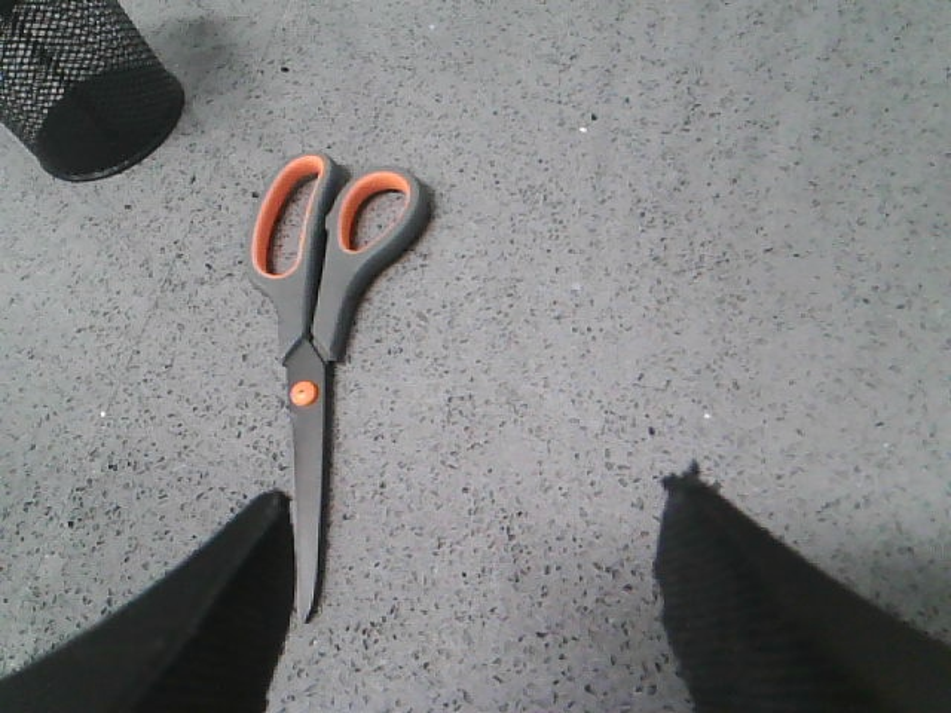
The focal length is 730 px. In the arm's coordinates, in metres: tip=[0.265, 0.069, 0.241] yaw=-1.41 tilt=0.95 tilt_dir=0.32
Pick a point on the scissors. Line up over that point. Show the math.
Scissors: at (315, 296)
Spot straight below the gripper: (576, 660)
Gap right in the image ≈ -0.090 m
Gap up in the image ≈ 0.140 m
Image right, in the arm's axes = (cos(yaw), sin(yaw)) = (cos(-1.41), sin(-1.41)) = (0.160, -0.987)
Image up, in the arm's axes = (-sin(yaw), cos(yaw)) = (0.987, 0.160)
Move = gap right × image right + gap up × image up = -0.090 × (0.160, -0.987) + 0.140 × (0.987, 0.160) = (0.124, 0.111) m
Target = tip + move = (0.265, 0.069) + (0.124, 0.111) = (0.389, 0.180) m
Distance to move = √(0.124² + 0.111²) = 0.166 m
Lined up before moving (within 0.02 m)? 0.166 ≥ 0.02, so no
